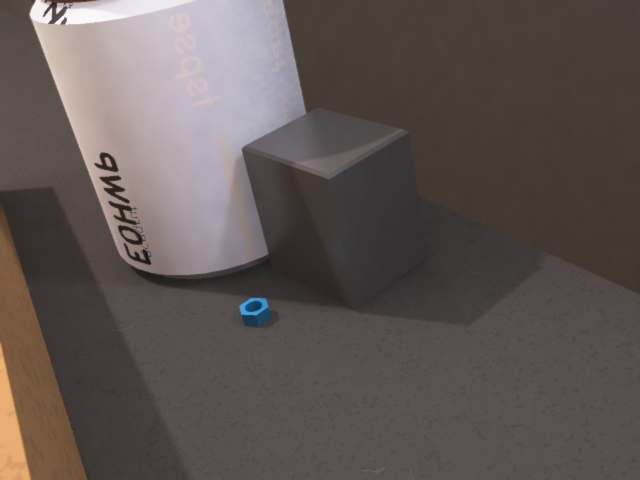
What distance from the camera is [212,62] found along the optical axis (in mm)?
263

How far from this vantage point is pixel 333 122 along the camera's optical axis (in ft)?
0.918

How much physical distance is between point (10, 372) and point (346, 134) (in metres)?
0.146

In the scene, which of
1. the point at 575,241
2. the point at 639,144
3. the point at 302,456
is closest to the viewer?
the point at 302,456

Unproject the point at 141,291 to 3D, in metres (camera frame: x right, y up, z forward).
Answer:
(-0.069, -0.020, 0.309)

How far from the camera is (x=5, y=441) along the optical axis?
13.4 centimetres

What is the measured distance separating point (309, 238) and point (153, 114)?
0.067 metres

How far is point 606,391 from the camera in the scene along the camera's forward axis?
221 mm

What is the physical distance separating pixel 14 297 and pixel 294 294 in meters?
0.096

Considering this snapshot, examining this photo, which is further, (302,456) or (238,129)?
(238,129)

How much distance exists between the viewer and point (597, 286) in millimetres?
260

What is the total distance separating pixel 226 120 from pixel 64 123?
0.824 feet

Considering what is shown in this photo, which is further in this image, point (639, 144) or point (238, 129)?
point (639, 144)

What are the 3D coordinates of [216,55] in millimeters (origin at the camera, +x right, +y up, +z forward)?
(-34, 61, 263)

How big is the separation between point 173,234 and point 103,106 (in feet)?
0.172

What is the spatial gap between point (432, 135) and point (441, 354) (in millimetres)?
372

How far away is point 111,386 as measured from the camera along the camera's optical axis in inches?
10.33

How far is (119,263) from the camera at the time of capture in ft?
1.084

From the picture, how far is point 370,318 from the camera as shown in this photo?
0.879 feet

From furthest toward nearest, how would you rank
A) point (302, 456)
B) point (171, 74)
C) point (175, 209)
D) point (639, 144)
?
point (639, 144)
point (175, 209)
point (171, 74)
point (302, 456)

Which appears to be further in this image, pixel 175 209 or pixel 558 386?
pixel 175 209

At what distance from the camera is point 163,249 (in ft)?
0.976

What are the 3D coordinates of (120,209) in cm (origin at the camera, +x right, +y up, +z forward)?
(-7.4, 1.1, 29.7)
